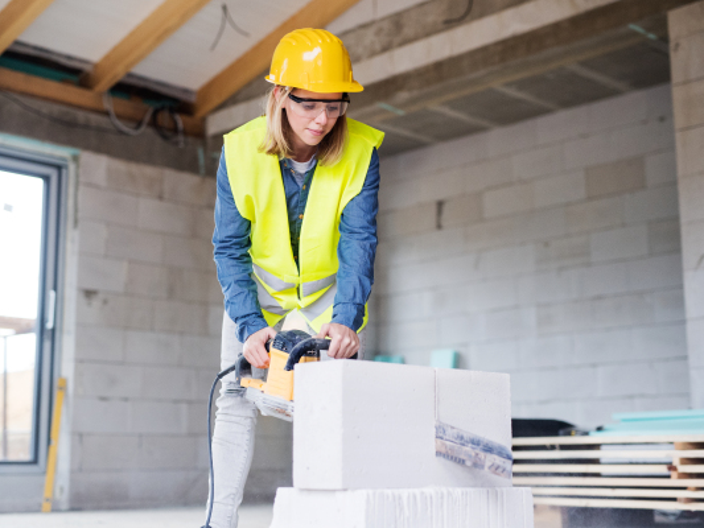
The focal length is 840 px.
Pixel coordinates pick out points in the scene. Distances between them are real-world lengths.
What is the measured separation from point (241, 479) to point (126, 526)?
1788 millimetres

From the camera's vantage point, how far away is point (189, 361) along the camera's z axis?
18.8 feet

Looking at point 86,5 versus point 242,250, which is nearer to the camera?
point 242,250

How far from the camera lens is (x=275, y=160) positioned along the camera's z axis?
6.70 ft

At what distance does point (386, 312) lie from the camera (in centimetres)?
668

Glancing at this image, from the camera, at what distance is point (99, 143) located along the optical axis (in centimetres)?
550

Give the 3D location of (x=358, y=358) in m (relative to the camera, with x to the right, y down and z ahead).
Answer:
(0.02, 0.22, 1.97)

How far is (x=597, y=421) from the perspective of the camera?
5.31 m

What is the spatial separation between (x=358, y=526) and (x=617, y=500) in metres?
2.01

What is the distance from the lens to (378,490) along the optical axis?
4.88 ft

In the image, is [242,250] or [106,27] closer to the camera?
[242,250]

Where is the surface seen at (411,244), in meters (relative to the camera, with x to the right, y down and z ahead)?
(0.46, -0.15, 6.57)

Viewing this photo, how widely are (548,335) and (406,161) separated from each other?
6.20ft

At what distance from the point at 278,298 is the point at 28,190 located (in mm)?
3759

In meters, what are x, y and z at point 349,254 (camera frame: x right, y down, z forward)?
(-0.01, -0.02, 2.01)

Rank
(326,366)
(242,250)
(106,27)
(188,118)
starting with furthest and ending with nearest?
1. (188,118)
2. (106,27)
3. (242,250)
4. (326,366)

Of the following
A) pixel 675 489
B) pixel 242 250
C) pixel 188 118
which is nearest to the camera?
pixel 242 250

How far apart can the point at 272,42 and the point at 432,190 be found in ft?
5.68

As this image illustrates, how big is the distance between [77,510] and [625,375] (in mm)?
3426

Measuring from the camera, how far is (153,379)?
5524mm

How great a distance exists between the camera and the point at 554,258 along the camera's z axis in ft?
18.7

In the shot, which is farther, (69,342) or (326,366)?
(69,342)

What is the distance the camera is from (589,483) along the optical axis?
325 cm
